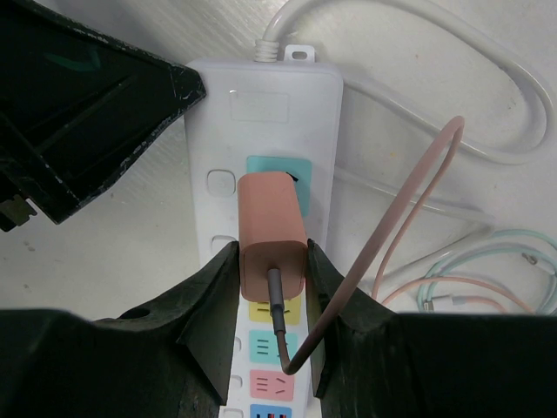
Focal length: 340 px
what depth is the plug at [271, 225] at
Answer:
5.5 inches.
How far away from the viewer does the power strip at [262, 104] sit?
Answer:
6.4 inches.
Depth estimate for the surface at [322, 153], please.
Answer:
6.8 inches.
Does the surface at [256, 53] fall at a range of less than 3 inches from the camera?
Answer:
No.
Which is the more distant of the surface at [424, 101] and the surface at [479, 310]?
Answer:
The surface at [479, 310].
Could you estimate how far the surface at [96, 250] is from the camera?
Answer:
9.8 inches.
What's the distance to the surface at [420, 255] from the camera position?
Answer:
9.5 inches.
What's the distance to the surface at [33, 223] from the camera position?
Answer:
9.5 inches.
